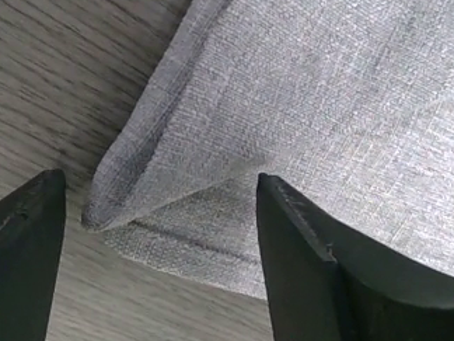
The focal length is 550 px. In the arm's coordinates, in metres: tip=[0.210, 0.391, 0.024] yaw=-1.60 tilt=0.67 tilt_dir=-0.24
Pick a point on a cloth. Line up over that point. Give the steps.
Cloth: at (393, 44)
Going straight down, the gripper lands at: (158, 189)
Gap right in the picture ≈ 0.068 m
Gap up in the picture ≈ 0.039 m
Picture right, in the arm's axes = (cos(yaw), sin(yaw)) = (cos(-1.60), sin(-1.60)) = (-0.029, -1.000)
Picture up, in the arm's axes = (-sin(yaw), cos(yaw)) = (1.000, -0.029)
Move = gap right × picture right + gap up × picture up = 0.068 × (-0.029, -1.000) + 0.039 × (1.000, -0.029) = (0.037, -0.069) m
New position = tip + move = (0.210, 0.391) + (0.037, -0.069) = (0.247, 0.322) m
Length of the move = √(0.037² + (-0.069)²) = 0.078 m
Already lined up (within 0.02 m)? 0.078 ≥ 0.02, so no
